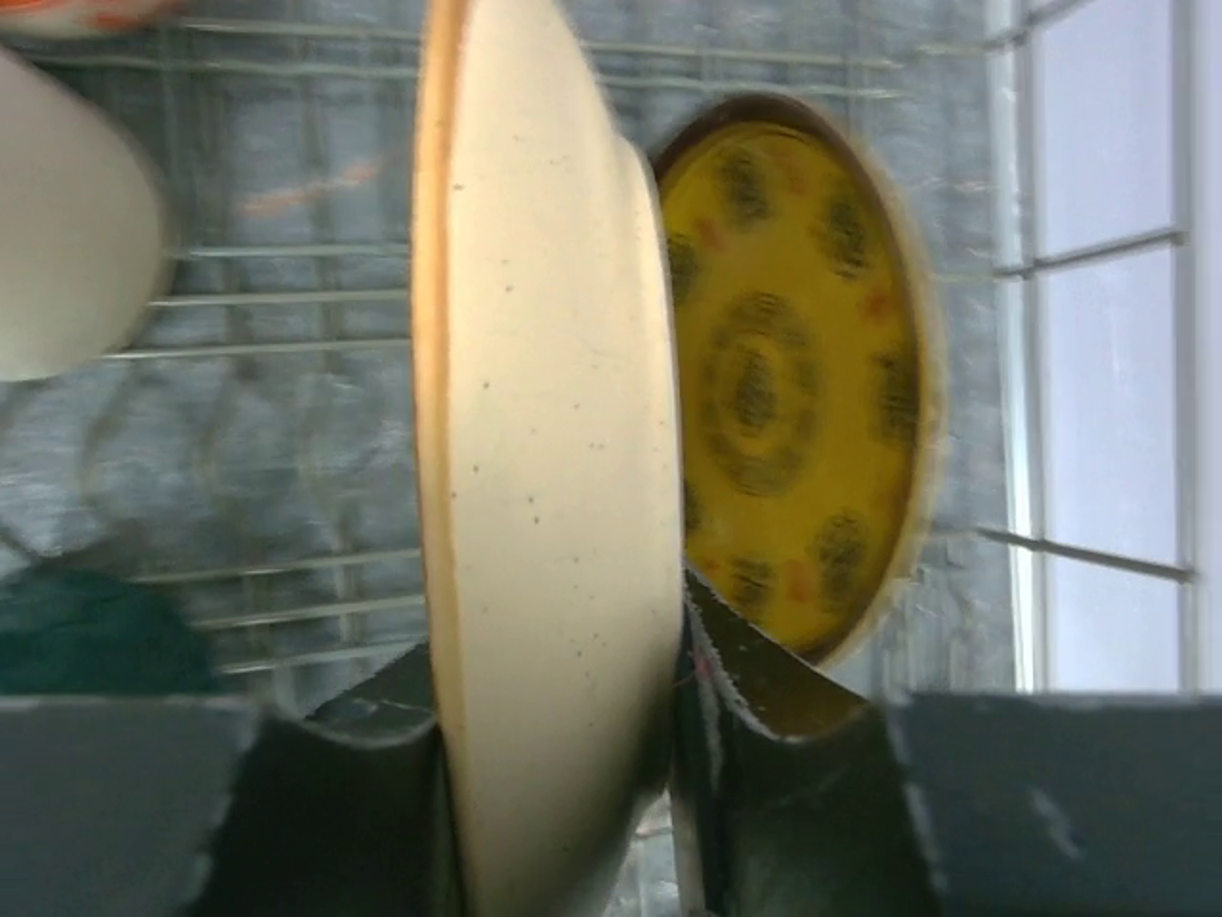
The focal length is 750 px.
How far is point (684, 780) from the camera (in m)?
0.086
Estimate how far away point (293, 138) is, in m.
0.240
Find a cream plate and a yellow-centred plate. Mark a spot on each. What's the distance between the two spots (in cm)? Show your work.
Cream plate: at (541, 304), depth ≈ 6.8 cm
Yellow-centred plate: at (808, 335), depth ≈ 18.1 cm
Gap in the image plane ≈ 5.7 cm
Depth gap = 18.1 − 6.8 = 11.3 cm
Straight-line distance = √(gap in the image plane² + depth gap²) = √(5.7² + 11.3²) = 12.7 cm
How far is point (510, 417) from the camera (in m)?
0.066
